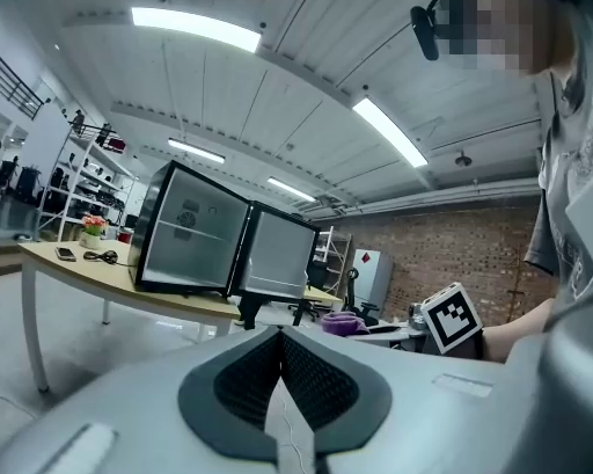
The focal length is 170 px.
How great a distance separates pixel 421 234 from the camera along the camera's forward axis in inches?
111.40

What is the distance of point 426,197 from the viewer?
2540 millimetres

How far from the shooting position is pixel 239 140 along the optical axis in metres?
2.920

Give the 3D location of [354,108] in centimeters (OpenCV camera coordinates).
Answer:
(57.5, -122.3, 143.7)

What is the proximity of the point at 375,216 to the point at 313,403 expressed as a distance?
13.717 feet

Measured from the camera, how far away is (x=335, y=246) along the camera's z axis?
4.554m

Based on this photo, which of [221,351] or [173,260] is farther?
[173,260]

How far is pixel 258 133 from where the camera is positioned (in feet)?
8.702

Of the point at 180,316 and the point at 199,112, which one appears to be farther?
the point at 199,112

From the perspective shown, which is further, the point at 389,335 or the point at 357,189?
the point at 357,189

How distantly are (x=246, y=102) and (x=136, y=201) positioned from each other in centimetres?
361.3

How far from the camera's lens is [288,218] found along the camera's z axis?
893mm

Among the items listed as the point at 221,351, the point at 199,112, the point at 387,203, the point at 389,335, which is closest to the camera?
the point at 221,351

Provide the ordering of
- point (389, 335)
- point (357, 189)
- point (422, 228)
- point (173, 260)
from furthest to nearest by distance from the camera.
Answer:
point (357, 189) > point (422, 228) > point (173, 260) > point (389, 335)

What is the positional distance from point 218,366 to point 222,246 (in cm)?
84.0

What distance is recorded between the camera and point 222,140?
2836mm

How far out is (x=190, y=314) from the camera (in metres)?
0.529

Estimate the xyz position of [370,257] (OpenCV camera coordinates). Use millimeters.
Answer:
(1281, 355, 2938)

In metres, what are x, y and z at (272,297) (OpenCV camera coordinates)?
(-0.113, 0.292, 0.811)

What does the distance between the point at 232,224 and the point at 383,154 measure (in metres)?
2.586

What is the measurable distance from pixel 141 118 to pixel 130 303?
357.2 centimetres

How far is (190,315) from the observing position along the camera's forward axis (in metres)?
0.529

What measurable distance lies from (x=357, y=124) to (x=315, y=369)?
2.589 metres
